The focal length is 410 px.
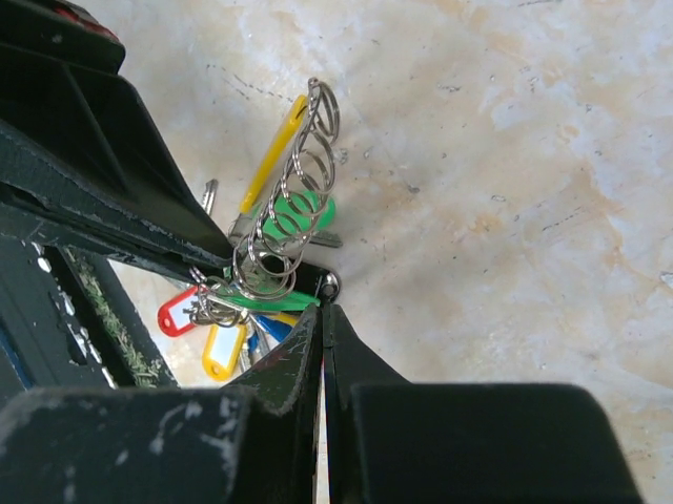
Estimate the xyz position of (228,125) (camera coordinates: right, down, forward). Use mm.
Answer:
(-63, -76, 239)

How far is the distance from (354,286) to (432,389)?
19.4cm

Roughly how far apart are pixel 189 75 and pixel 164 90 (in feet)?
0.063

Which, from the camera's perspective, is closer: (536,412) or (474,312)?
(536,412)

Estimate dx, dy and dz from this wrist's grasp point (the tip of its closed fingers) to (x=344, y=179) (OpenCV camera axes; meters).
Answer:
(0.008, -0.062, 0.076)

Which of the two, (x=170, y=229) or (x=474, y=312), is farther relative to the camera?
(x=474, y=312)

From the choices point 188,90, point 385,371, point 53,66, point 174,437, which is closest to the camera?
point 174,437

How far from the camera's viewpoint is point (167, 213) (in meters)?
0.131

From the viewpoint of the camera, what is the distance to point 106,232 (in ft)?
0.395

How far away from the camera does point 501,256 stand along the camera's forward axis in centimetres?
20.9

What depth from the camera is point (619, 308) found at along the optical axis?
7.76 inches

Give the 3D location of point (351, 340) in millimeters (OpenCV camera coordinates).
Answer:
(4, 22, 104)

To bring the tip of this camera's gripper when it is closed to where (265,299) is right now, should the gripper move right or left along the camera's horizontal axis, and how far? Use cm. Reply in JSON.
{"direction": "left", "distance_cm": 2.2}

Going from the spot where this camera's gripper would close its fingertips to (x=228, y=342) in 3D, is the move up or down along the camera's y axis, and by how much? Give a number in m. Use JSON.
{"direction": "down", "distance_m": 0.032}

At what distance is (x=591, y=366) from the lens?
0.202 m

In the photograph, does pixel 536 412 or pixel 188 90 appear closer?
pixel 536 412

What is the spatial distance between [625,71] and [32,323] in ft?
1.254

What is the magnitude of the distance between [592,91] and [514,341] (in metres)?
0.127

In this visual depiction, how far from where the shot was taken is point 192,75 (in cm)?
24.3

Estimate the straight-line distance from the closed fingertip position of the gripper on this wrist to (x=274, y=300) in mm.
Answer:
21

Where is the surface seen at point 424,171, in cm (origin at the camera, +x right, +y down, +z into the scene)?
(4.6, -4.4, 21.5)

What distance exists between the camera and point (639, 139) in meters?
0.190

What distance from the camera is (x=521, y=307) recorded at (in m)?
0.208

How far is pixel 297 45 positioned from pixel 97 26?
114 mm

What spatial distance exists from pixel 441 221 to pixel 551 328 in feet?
0.252

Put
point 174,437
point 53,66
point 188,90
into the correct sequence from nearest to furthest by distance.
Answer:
point 174,437 → point 53,66 → point 188,90

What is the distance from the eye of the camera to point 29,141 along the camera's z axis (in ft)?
0.331
